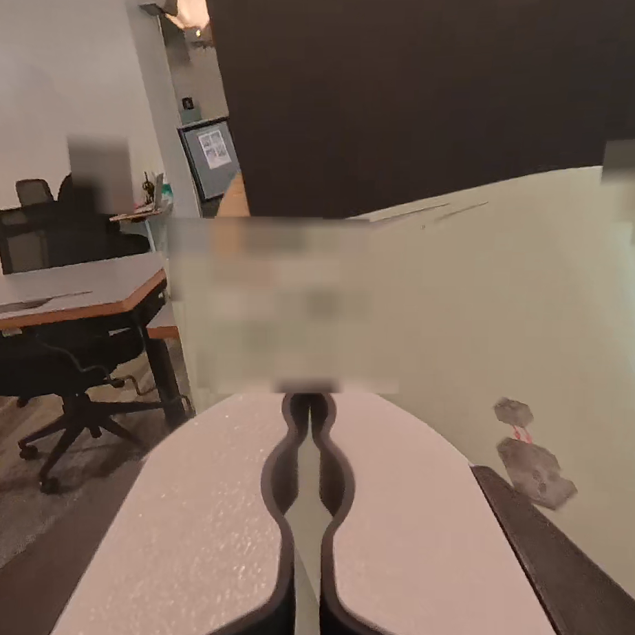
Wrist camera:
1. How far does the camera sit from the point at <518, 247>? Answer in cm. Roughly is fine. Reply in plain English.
Relative to the camera, the point at <518, 247> sits at a depth of 22 cm.
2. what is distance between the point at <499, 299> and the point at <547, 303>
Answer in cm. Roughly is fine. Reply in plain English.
The real-world distance between the point at <499, 299> and the point at <547, 303> is approximately 2 cm.
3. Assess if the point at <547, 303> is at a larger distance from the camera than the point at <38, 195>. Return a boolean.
false
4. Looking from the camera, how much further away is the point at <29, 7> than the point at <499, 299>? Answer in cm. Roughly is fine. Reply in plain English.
The depth gap between the point at <499, 299> and the farther point at <29, 7> is 388 cm.
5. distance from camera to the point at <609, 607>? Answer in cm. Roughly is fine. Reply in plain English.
From the viewpoint of this photo, the point at <609, 607> is 7 cm away.
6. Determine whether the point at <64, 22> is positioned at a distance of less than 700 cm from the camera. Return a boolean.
true
